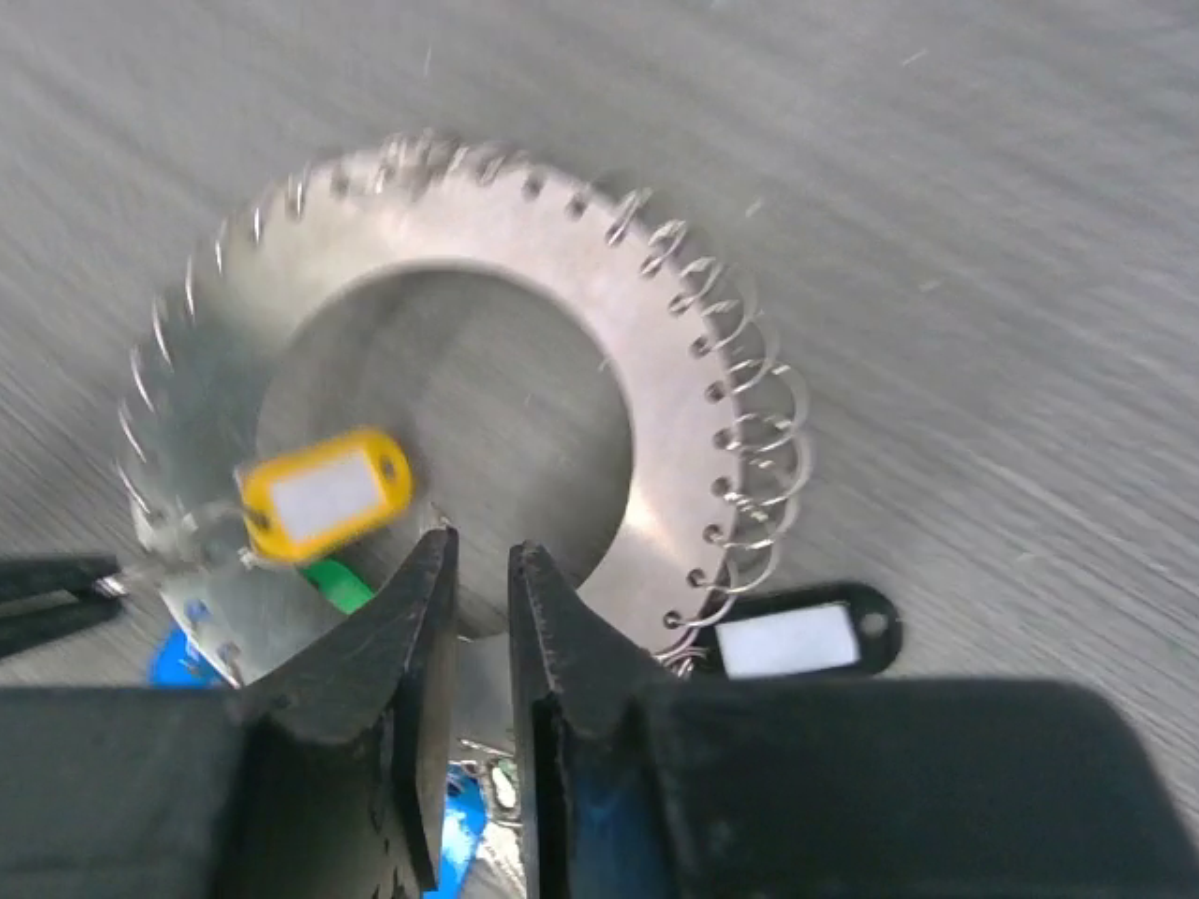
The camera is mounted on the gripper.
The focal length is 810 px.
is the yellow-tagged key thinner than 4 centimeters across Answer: Yes.
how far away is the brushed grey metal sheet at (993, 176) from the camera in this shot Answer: Estimated at 18.5 centimeters.
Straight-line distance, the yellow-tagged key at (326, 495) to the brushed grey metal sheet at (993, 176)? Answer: Just about 16.8 centimeters.
